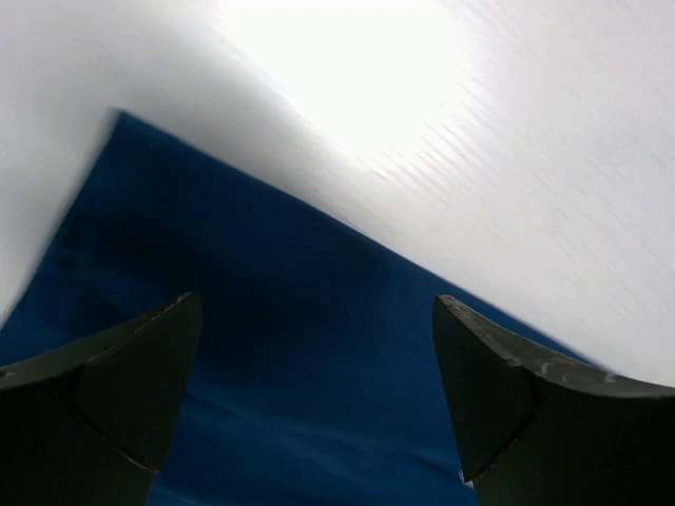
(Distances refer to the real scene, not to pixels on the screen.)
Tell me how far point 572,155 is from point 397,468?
19.9 cm

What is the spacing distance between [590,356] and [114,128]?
27.5 cm

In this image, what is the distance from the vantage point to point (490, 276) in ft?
0.712

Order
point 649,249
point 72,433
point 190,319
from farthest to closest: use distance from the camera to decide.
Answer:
point 649,249 > point 190,319 > point 72,433

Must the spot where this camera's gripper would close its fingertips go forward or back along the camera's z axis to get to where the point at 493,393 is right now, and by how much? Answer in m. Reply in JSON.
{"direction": "back", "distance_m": 0.057}

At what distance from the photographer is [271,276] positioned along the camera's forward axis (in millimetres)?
190

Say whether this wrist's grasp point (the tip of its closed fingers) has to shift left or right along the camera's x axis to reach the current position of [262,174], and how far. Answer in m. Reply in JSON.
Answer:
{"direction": "left", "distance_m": 0.023}

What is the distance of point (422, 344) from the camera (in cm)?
21.9

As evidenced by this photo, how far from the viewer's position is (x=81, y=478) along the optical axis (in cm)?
8.1

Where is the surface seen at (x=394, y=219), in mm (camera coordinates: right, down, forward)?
(31, -17, 195)

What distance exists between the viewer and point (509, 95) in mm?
181

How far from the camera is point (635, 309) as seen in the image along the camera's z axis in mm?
245

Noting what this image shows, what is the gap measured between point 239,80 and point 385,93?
0.194 ft

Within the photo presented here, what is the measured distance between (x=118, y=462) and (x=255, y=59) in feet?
0.461

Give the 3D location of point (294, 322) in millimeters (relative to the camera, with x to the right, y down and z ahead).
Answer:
(-17, 31, 200)

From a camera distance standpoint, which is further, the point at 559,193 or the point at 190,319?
the point at 559,193

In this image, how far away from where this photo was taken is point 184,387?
0.442 ft

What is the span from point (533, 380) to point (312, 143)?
0.426 ft

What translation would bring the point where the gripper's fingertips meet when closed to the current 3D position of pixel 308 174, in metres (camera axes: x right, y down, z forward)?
(-0.004, -0.052, 0.030)

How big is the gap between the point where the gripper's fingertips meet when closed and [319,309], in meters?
0.050

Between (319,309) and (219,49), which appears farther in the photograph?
(319,309)

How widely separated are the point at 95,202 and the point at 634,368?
323mm

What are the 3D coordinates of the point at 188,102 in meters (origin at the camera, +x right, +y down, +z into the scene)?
(-0.055, -0.060, 0.160)

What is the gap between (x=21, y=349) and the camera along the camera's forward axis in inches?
7.32

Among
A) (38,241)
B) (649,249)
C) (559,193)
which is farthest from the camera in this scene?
(649,249)

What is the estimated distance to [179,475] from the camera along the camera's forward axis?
8.96 inches

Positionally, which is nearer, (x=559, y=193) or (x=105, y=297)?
(x=105, y=297)
